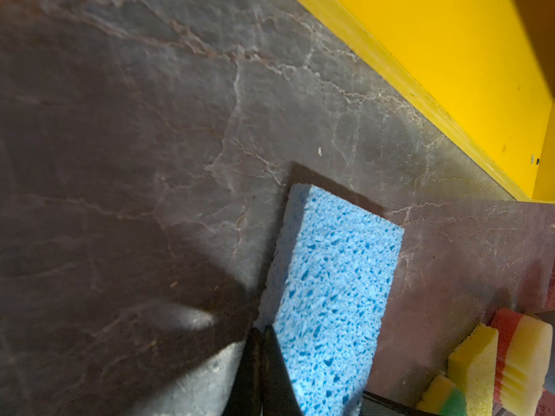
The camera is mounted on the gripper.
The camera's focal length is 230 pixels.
more remote of the surface at [272, 277] and the surface at [456, 152]: The surface at [456, 152]
the surface at [214, 78] distance from viewpoint: 8 cm
the surface at [455, 330] distance to camera: 24 cm
distance from the surface at [456, 152] to the surface at [78, 151]: 24 cm
nearer of the surface at [363, 59] and the surface at [78, 151]: The surface at [78, 151]
the surface at [505, 32] distance to camera: 19 cm
line length the surface at [455, 330] to the surface at [214, 78]: 29 cm
